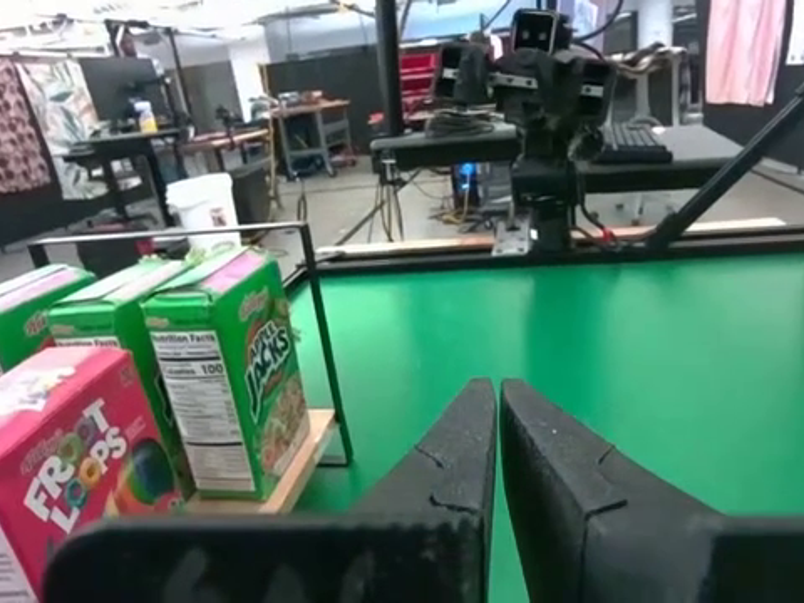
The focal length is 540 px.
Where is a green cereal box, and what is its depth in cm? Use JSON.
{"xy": [216, 312], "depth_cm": 25.8}
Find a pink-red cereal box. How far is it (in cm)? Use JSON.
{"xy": [37, 459], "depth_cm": 16.8}
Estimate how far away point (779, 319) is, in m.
0.533
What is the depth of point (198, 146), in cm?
457.1
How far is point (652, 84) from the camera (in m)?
3.581
